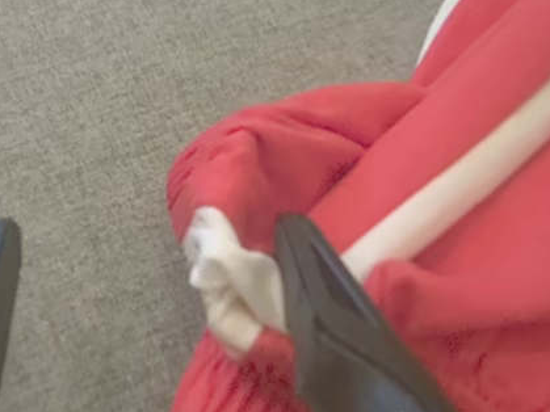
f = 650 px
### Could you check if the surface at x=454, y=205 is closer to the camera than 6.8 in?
Yes.

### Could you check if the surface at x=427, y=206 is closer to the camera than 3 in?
No.

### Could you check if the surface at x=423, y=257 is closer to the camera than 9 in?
Yes.

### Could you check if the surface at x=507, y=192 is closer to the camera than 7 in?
Yes.

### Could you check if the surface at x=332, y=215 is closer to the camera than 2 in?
No.

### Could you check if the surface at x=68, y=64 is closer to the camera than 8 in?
Yes.

